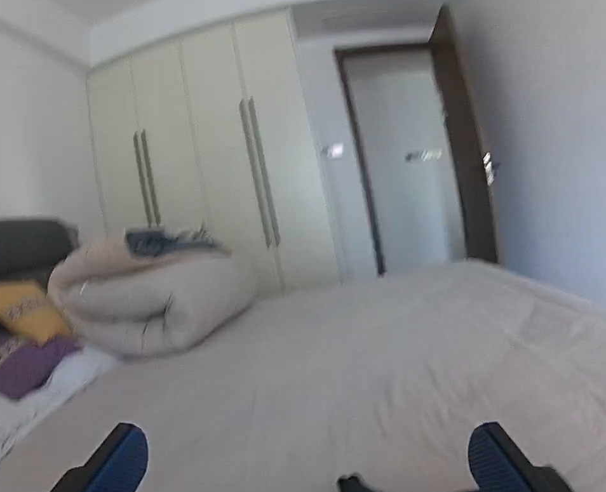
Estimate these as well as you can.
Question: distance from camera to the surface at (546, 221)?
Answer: 5 feet.

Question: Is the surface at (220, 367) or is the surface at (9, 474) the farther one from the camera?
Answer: The surface at (220, 367).

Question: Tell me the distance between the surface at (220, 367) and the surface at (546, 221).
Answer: 6 feet.

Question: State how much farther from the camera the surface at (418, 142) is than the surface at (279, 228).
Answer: 3 feet.

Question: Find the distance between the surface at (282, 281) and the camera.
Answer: 8 feet.

